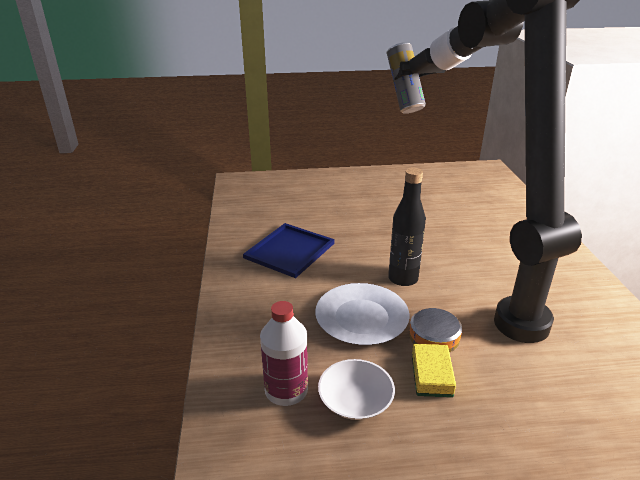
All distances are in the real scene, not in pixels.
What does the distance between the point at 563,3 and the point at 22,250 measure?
8.268 feet

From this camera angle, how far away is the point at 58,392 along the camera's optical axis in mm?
1761

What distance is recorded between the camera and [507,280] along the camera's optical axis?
40.82 inches

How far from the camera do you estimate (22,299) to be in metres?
2.18

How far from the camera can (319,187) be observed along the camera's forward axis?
1383mm

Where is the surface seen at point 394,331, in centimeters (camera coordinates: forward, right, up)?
(89.4, 12.7, -15.6)

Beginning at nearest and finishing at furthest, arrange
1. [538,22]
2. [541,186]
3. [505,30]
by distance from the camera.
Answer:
1. [538,22]
2. [541,186]
3. [505,30]

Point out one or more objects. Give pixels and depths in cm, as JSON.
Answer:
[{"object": "can", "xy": [407, 82], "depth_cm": 106.1}, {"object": "plate", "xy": [362, 313], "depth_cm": 94.7}]

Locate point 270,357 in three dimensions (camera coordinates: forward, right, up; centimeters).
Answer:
(73.0, -6.9, -16.4)

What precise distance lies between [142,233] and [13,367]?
3.033ft

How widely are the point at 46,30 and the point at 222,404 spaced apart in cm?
321.0

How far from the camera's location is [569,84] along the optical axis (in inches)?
58.76

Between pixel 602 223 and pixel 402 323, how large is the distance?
119.7 cm

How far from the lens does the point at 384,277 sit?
104.6 centimetres

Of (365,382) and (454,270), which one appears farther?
(454,270)

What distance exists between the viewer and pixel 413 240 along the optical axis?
96.6 centimetres

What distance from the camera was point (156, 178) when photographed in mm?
3151

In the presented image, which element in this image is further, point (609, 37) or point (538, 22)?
point (609, 37)
